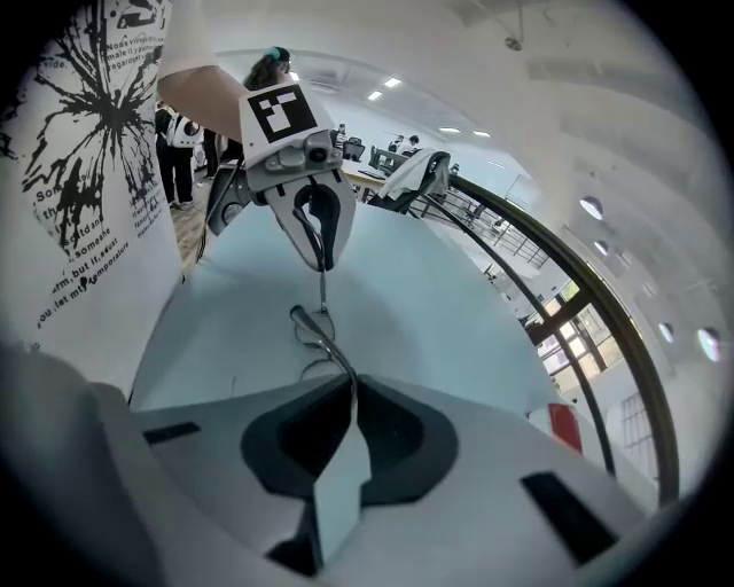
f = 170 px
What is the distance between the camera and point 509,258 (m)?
3.812 m
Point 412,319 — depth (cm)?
30.7 cm
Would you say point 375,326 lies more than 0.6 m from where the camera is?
nope
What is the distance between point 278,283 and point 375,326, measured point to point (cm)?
17.4 cm
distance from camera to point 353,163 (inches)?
64.7 in
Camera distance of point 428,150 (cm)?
82.3 cm
